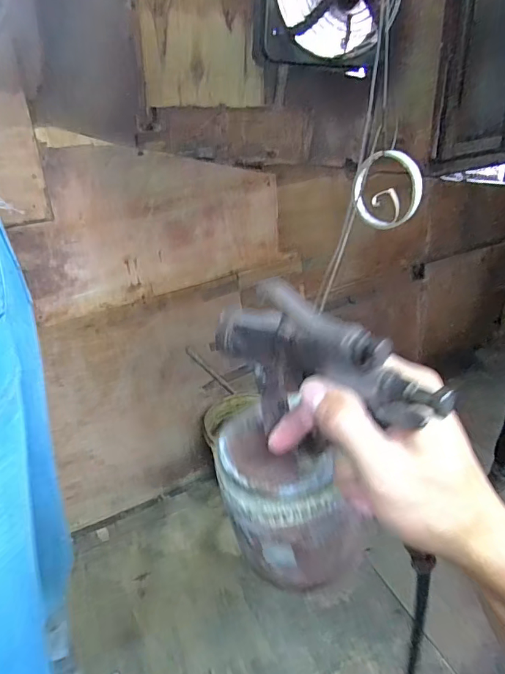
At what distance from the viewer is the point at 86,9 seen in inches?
49.98

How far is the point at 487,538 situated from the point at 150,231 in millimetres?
1549

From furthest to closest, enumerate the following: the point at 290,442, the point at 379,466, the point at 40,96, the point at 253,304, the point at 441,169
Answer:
the point at 441,169 > the point at 253,304 > the point at 40,96 > the point at 290,442 > the point at 379,466

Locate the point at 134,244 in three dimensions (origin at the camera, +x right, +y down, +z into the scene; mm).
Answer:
(-407, -321, 1620)

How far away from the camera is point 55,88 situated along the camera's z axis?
131.4 centimetres

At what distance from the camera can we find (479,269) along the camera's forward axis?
2445 mm

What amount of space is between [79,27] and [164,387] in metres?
1.233

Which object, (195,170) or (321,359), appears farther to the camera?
(195,170)

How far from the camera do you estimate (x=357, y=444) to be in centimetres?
22.3

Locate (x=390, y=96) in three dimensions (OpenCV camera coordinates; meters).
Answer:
(0.559, -0.972, 1.892)

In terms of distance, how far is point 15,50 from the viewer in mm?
1241

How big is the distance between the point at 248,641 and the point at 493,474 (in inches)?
37.15

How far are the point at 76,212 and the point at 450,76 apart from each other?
1544mm

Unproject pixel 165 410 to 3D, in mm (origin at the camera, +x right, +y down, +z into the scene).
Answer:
(-361, 305, 1956)

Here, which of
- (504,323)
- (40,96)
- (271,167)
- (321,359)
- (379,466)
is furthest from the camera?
(504,323)

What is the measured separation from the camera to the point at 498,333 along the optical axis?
2587 millimetres

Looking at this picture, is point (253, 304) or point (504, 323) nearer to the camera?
point (253, 304)

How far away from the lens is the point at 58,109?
4.388 ft

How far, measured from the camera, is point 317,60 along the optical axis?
156.0 cm

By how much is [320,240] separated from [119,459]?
1.241 metres

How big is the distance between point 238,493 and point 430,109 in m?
2.072

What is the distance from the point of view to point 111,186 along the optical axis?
149.7cm
